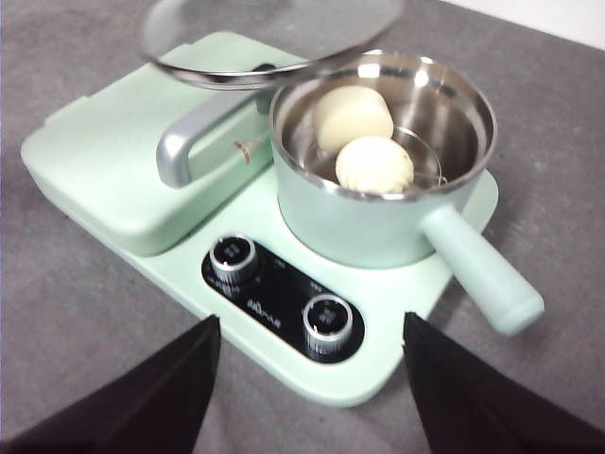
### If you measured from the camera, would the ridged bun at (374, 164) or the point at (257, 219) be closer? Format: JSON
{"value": "ridged bun at (374, 164)"}

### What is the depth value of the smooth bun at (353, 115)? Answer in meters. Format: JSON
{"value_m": 0.328}

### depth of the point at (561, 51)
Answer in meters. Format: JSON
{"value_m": 0.595}

